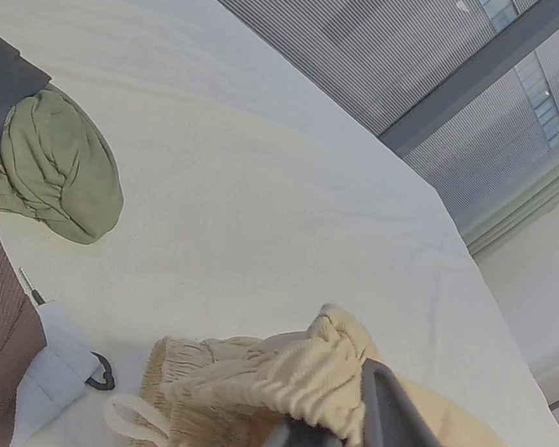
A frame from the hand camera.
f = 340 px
Operator: Order the point at x=314, y=165 and the point at x=62, y=109 by distance to the camera: which is closest?
Robot: That would be the point at x=62, y=109.
Operator: How far from the point at x=62, y=109 is the point at x=95, y=268?
Robot: roughly 13.4 cm
Operator: How much deeper does the point at x=231, y=6 sit in the image than the point at x=95, y=268?
Robot: Looks like 80.7 cm.
Operator: farther from camera: the point at x=369, y=228 than the point at x=164, y=74? (Y/N)
Robot: Y.
Operator: the depth at the point at x=47, y=314?
Robot: Estimated at 21.0 cm.
Operator: Tell me how far it is between the point at x=164, y=74 and the point at x=314, y=165.
Robot: Around 33.1 cm, point to point.
